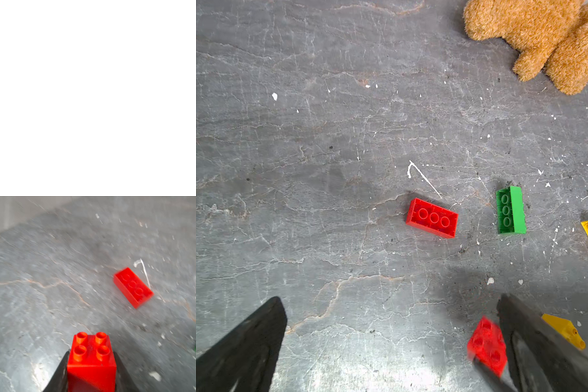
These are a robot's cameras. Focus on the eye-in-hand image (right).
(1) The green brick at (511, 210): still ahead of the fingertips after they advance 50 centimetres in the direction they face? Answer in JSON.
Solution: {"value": false}
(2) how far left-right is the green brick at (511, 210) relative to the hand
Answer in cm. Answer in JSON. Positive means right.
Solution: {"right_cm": 17.2}
